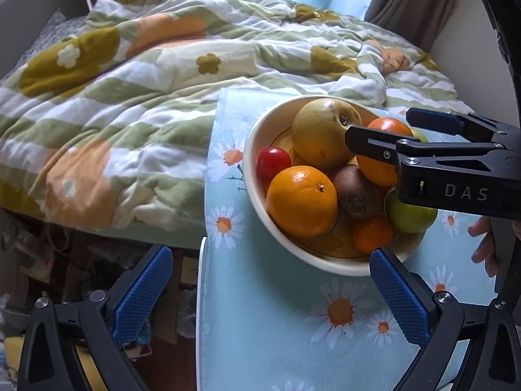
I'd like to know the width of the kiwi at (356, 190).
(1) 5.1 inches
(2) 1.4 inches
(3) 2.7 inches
2
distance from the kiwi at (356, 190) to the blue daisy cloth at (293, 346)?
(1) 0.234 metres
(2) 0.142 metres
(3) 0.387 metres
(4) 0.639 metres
2
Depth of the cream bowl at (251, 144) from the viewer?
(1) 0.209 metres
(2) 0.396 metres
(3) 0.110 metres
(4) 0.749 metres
1
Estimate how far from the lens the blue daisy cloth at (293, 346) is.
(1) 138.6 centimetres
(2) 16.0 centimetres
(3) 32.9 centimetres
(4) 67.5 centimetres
2
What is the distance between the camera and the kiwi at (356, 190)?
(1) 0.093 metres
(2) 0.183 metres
2
